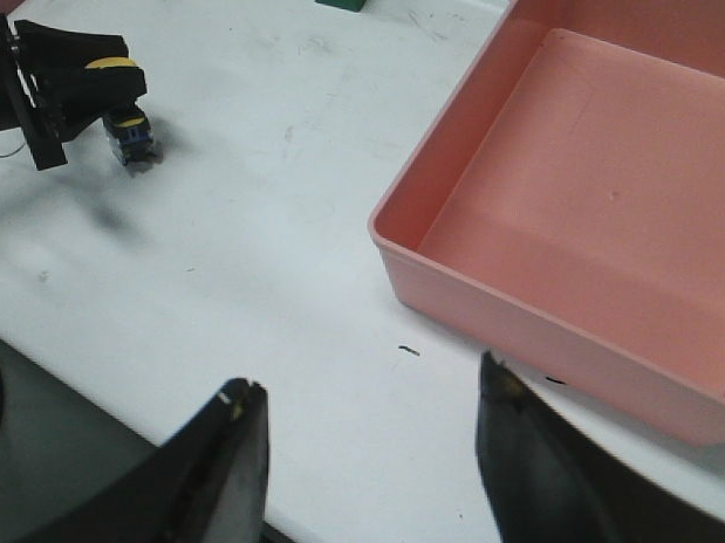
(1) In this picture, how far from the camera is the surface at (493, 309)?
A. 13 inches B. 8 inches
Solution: A
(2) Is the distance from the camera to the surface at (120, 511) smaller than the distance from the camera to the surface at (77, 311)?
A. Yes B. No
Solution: A
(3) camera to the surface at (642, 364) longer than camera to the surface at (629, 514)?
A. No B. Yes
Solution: B
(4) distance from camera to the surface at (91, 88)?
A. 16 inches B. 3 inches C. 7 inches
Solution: A
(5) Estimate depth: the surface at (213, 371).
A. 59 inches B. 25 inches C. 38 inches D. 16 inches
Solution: D
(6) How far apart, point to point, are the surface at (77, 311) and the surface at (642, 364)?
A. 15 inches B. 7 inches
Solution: A
